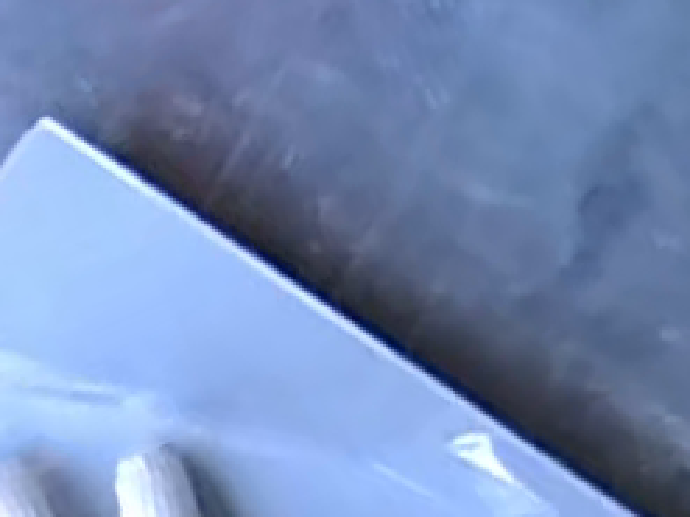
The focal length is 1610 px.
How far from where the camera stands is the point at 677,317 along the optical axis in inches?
21.73

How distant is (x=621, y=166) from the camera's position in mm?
567

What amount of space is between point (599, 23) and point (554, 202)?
68 millimetres

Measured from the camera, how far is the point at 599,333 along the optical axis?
551mm

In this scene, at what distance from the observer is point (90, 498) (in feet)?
1.52

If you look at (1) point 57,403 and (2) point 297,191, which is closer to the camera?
(1) point 57,403

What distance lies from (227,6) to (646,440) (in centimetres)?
20.4

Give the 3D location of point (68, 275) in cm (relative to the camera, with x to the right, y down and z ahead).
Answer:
(-8.4, 0.5, 48.5)

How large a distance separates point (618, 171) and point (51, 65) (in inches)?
7.90

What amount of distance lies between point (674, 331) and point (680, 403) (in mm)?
24

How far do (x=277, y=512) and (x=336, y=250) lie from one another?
107 mm

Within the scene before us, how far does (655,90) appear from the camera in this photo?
1.874 feet

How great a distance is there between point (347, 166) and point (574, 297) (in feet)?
0.29

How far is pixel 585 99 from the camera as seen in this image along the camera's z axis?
1.864 feet

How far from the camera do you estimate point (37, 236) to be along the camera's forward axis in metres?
0.49

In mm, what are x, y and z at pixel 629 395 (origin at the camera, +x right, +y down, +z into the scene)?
(94, 45, 544)

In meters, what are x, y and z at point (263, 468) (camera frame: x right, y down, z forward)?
(-0.024, 0.062, 0.479)

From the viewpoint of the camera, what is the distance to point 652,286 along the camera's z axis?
0.55m

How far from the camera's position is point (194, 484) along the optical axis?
1.542 feet
